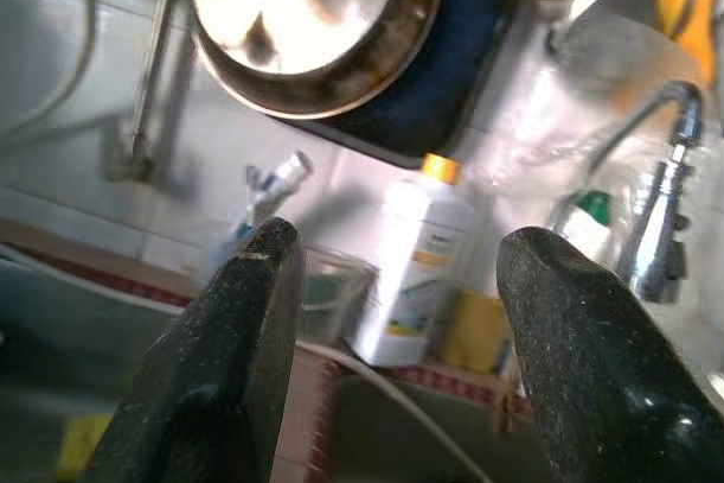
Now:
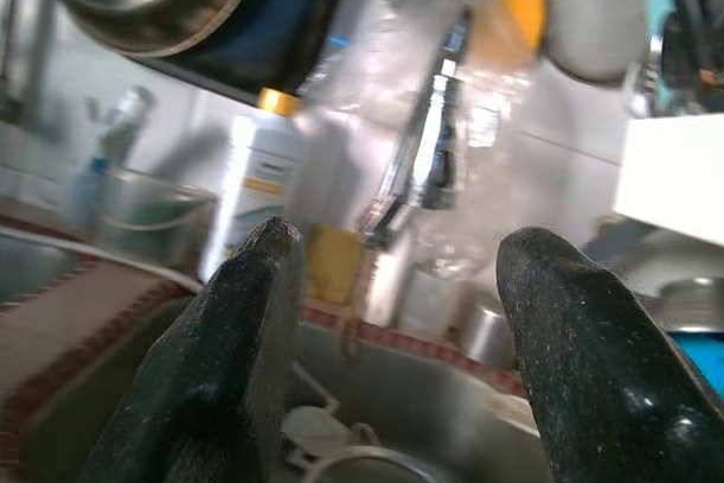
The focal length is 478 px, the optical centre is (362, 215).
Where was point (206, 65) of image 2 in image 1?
[362, 128]
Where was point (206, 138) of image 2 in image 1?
[345, 198]
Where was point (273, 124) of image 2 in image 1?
[442, 193]
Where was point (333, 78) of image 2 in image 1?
[480, 139]
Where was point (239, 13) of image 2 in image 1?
[403, 76]
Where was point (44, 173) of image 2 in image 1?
[172, 234]
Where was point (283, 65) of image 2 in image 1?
[443, 130]
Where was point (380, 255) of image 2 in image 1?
hidden
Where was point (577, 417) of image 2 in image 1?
on the gripper
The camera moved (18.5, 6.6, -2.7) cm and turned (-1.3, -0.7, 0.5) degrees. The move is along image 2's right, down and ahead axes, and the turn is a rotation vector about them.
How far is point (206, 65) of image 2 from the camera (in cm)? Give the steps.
Same point in image 1: (362, 128)
Lens distortion: small
With the camera's turn undone = (362, 128) rotated by (1.3, 0.7, -0.5) degrees = (367, 117)
Disparity in x = 367 - 206 = 161 px
Pixels from centre = 367 - 362 = 5 px
Depth = (focal length * move right - pixels from centre * move ahead) / disparity = (478 * 18.5 - 5 * (-2.7)) / 161 = (8843 - (-13.5)) / 161 = 8856.5 / 161 = 55.0 cm
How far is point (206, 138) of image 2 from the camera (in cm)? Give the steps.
Same point in image 1: (345, 198)
Lens distortion: small
With the camera's turn undone = (345, 198) rotated by (1.3, 0.7, -0.5) degrees = (351, 187)
Disparity in x = 351 - 206 = 145 px
Pixels from centre = 351 - 362 = -11 px
Depth = (focal length * move right - pixels from centre * move ahead) / disparity = (478 * 18.5 - (-11) * (-2.7)) / 145 = (8843 - 29.7) / 145 = 8813.3 / 145 = 60.8 cm
